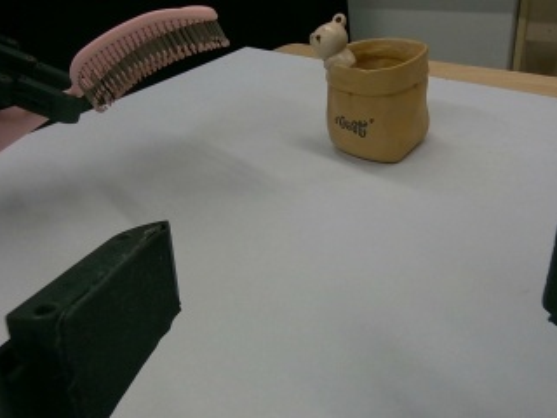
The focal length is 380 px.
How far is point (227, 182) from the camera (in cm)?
32.5
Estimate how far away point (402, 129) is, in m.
0.287
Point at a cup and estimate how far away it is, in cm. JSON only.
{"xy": [378, 100], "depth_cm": 27.0}
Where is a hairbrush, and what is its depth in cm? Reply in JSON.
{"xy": [143, 47], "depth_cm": 26.9}
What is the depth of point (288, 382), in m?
0.175
